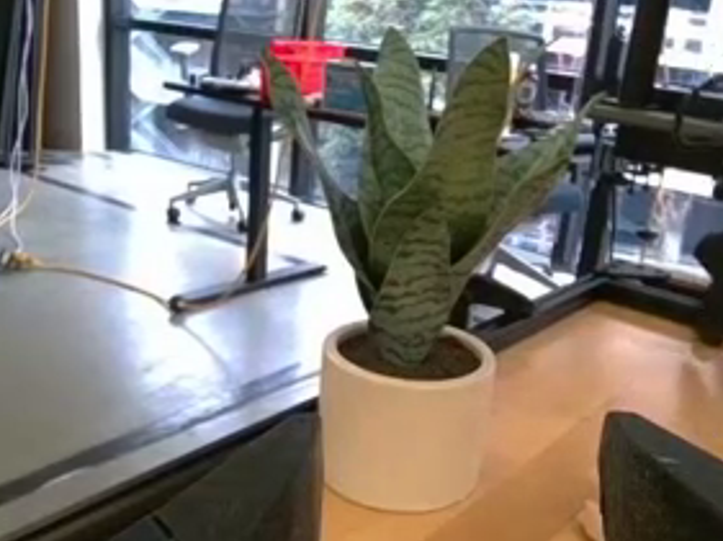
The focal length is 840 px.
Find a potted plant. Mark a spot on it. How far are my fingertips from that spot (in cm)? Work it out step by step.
Where the fingertips would meet: pixel (468, 458), depth ≈ 11.0 cm
Potted plant: pixel (430, 197), depth ≈ 40.5 cm
Ahead = object depth − fingertip depth = 40.5 − 11.0 = 29.5 cm
Right of the fingertips ≈ 0.9 cm
Down from the fingertips ≈ -7.5 cm
Straight-line distance = √(ahead² + right² + down²) = √(29.5² + 0.9² + (-7.5)²) = 30.5 cm
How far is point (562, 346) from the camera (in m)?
0.705
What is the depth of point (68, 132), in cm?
477.4
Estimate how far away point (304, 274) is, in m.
3.453
